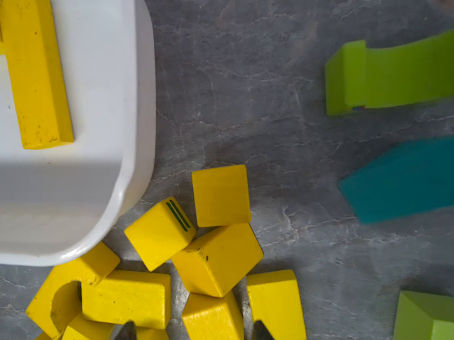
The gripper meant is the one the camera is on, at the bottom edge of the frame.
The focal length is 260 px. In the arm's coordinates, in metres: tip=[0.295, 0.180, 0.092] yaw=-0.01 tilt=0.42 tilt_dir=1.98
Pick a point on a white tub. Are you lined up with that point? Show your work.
White tub: at (140, 69)
Where the gripper would land: (208, 280)
Offset right in the picture ≈ -0.026 m
Offset up in the picture ≈ 0.098 m
Picture right, in the arm's axes = (cos(yaw), sin(yaw)) = (cos(-0.01), sin(-0.01)) = (1.000, -0.010)
Picture up, in the arm's axes = (-sin(yaw), cos(yaw)) = (0.010, 1.000)
Move = offset right × picture right + offset up × picture up = -0.026 × (1.000, -0.010) + 0.098 × (0.010, 1.000) = (-0.025, 0.098) m
New position = tip + move = (0.295, 0.180) + (-0.025, 0.098) = (0.270, 0.278) m
Length of the move = √((-0.025)² + 0.098²) = 0.101 m
Lined up (within 0.02 m)? 0.101 ≥ 0.02, so no
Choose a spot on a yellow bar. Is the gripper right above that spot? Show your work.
Yellow bar: at (218, 326)
Where the gripper would land: (208, 280)
Offset right in the picture ≈ 0.006 m
Offset up in the picture ≈ -0.025 m
Picture right, in the arm's axes = (cos(yaw), sin(yaw)) = (cos(-0.01), sin(-0.01)) = (1.000, -0.010)
Picture up, in the arm's axes = (-sin(yaw), cos(yaw)) = (0.010, 1.000)
Move = offset right × picture right + offset up × picture up = 0.006 × (1.000, -0.010) + (-0.025) × (0.010, 1.000) = (0.006, -0.025) m
New position = tip + move = (0.295, 0.180) + (0.006, -0.025) = (0.301, 0.155) m
Length of the move = √(0.006² + (-0.025)²) = 0.026 m
Lined up (within 0.02 m)? 0.026 ≥ 0.02, so no
